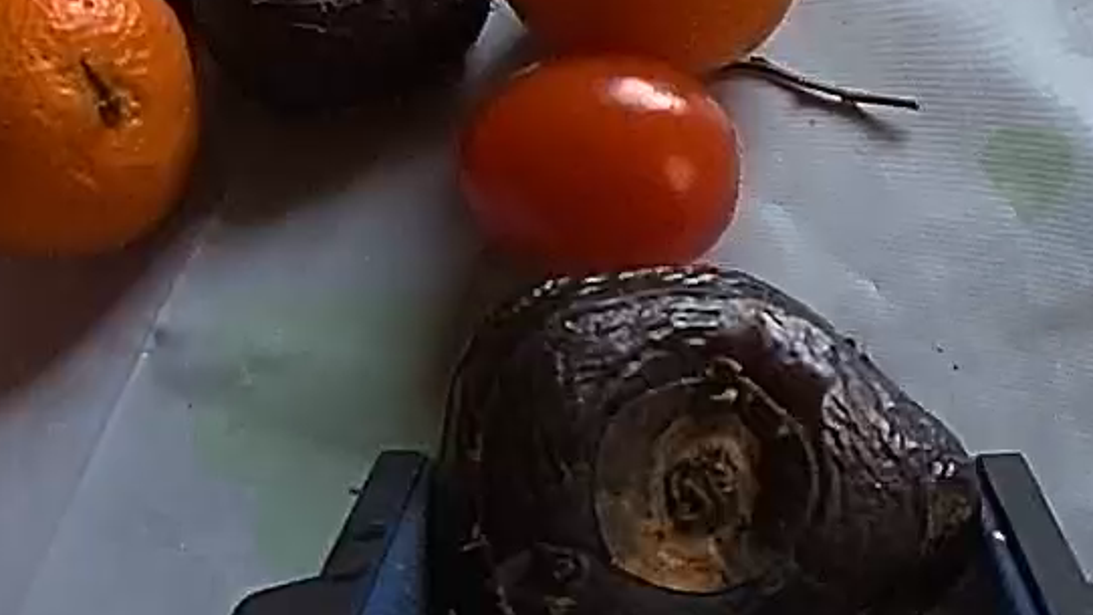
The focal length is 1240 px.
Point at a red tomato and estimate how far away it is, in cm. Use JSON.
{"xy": [587, 162], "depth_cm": 13.1}
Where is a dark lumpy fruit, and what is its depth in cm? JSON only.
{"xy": [688, 509], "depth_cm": 10.6}
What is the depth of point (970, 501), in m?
0.109
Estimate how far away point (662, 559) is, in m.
0.104
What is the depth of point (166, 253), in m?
0.153
